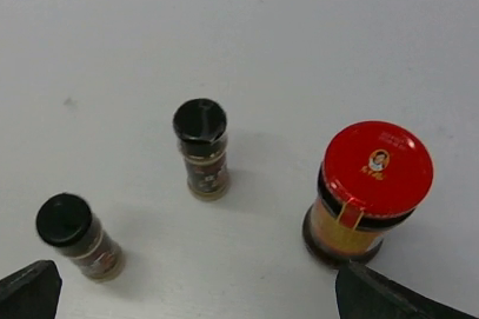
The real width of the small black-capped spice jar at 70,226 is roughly 3 cm.
